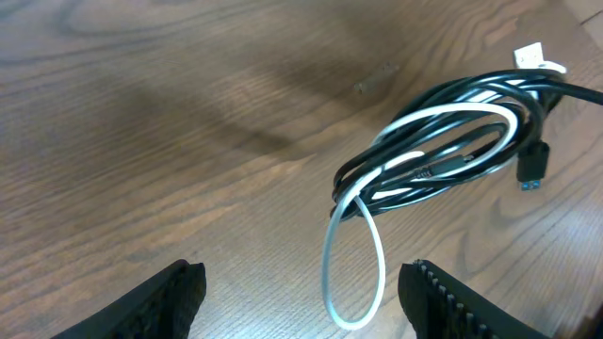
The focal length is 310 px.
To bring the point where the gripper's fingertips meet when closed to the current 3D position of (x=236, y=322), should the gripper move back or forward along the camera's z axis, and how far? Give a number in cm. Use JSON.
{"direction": "forward", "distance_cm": 18.0}

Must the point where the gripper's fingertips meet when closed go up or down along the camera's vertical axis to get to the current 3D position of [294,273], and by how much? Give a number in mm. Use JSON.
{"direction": "down", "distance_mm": 69}

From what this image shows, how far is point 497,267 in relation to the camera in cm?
37.7

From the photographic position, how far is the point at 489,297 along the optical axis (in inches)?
14.26

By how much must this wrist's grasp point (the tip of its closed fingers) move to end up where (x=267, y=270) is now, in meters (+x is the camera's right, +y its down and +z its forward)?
(-0.035, 0.064, 0.200)

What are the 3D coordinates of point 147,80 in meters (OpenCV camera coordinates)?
(-0.161, -0.092, 0.312)

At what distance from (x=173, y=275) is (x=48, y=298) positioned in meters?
0.240

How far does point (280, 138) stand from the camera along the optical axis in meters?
0.338

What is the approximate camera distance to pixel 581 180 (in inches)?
18.47

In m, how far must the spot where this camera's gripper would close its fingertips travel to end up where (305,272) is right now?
0.222

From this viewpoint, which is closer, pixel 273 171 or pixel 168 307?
pixel 168 307

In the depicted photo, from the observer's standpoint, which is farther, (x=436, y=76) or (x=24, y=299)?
(x=436, y=76)

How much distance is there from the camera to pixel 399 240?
347 mm

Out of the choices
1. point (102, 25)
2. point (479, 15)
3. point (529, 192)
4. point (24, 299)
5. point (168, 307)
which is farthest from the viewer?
point (479, 15)

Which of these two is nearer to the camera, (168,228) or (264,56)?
(168,228)

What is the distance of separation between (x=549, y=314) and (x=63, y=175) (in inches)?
22.12

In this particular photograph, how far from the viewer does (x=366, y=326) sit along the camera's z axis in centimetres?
30.9

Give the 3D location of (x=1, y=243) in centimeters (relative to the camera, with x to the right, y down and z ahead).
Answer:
(-24.0, 5.8, 24.1)

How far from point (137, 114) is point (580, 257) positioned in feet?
1.942

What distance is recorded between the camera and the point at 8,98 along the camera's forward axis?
270 mm

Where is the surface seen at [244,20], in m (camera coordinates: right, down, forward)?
(-0.072, -0.181, 0.368)

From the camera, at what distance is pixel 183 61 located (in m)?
0.330

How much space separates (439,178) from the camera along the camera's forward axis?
0.159 m

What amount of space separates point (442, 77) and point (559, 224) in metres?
0.266

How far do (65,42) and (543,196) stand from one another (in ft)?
2.023

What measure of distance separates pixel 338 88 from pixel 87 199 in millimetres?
290

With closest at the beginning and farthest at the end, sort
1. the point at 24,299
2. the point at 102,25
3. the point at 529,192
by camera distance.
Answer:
the point at 24,299
the point at 102,25
the point at 529,192
